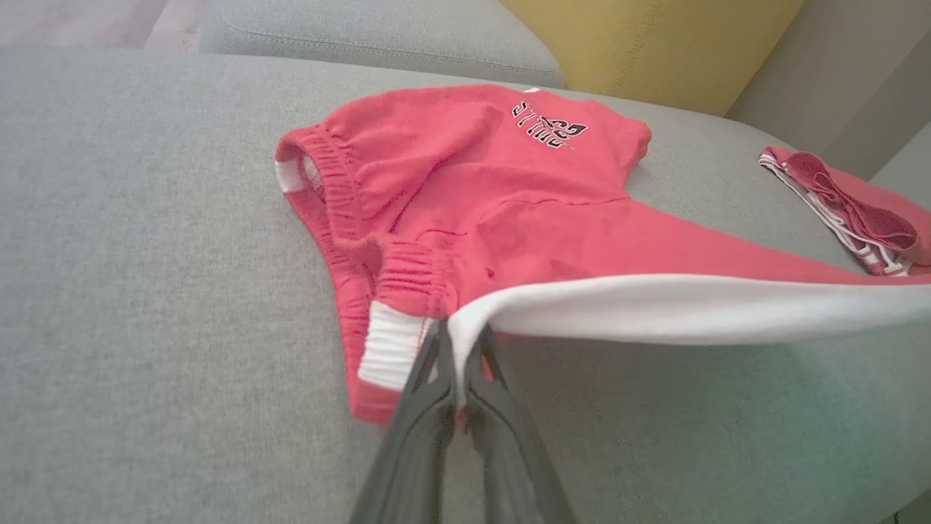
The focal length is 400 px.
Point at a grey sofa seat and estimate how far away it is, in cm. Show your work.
Pixel: (434, 28)
Opposite edges: (210, 5), (536, 38)
Apparent size = sqrt((536 - 210)^2 + (38 - 5)^2) = 328 px
Real size: about 51.5 cm
Depth = focal length * real size / apparent size = 400 * 51.5 / 328 = 62.8 cm
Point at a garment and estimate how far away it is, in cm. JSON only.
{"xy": [452, 183], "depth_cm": 24.6}
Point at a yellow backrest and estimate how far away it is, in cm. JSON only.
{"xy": [666, 45], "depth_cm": 60.0}
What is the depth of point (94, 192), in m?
0.20
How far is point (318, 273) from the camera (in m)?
0.20
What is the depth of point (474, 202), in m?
0.24
